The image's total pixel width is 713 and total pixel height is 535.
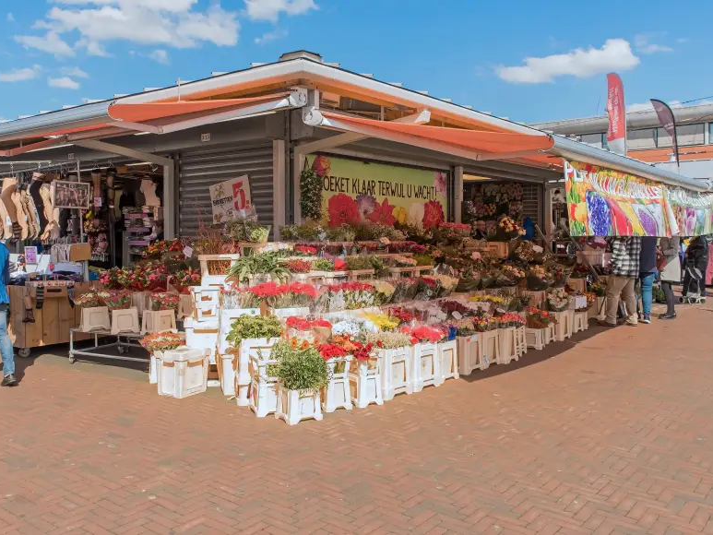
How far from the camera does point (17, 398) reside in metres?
6.36

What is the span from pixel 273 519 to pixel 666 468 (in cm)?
299

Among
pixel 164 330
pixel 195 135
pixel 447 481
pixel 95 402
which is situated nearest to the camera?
pixel 447 481

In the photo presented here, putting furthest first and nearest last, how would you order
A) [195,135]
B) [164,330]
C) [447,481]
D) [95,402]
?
[195,135], [164,330], [95,402], [447,481]

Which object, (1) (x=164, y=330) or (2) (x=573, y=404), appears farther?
(1) (x=164, y=330)

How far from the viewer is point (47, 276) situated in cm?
924

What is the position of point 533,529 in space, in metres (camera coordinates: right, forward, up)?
(1.04, 3.76, -1.55)

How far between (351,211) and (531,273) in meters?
3.34

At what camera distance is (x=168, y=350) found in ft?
22.1

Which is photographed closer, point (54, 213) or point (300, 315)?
point (300, 315)

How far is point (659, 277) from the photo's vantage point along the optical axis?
46.9 ft

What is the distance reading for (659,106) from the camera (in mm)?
18335

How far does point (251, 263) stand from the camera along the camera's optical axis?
7.16m

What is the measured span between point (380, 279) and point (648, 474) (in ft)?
13.9

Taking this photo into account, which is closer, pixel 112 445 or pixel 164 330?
pixel 112 445

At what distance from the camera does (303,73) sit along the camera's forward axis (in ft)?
19.4

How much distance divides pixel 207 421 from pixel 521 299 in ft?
18.3

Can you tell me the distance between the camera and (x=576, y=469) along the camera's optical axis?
15.6 feet

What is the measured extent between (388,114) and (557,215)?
10107 millimetres

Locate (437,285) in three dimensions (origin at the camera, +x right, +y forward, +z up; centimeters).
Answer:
(109, 855, -24)

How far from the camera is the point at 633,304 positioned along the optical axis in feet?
39.1

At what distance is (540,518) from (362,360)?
258 cm

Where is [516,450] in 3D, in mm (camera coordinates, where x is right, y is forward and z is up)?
(1284, 5117, -1469)
